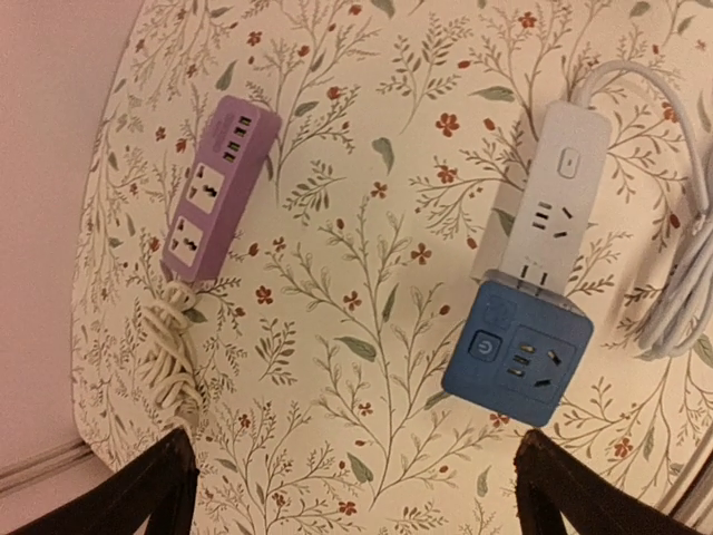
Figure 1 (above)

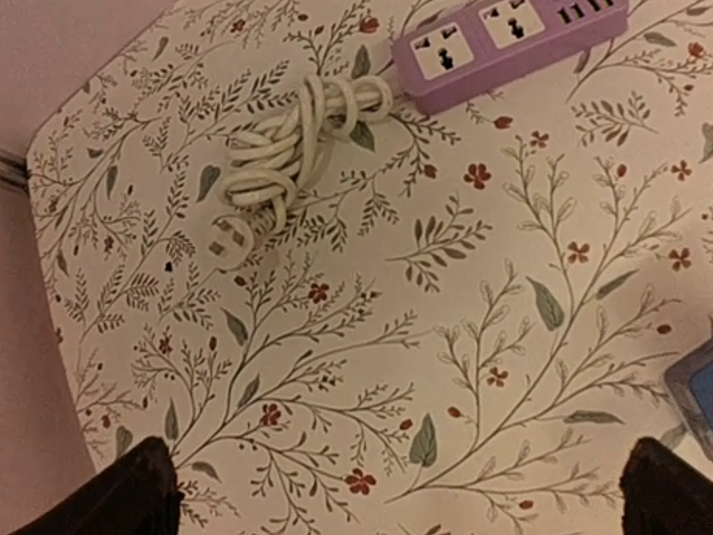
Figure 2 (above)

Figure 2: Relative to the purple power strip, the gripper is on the left.
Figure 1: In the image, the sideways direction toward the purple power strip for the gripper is left.
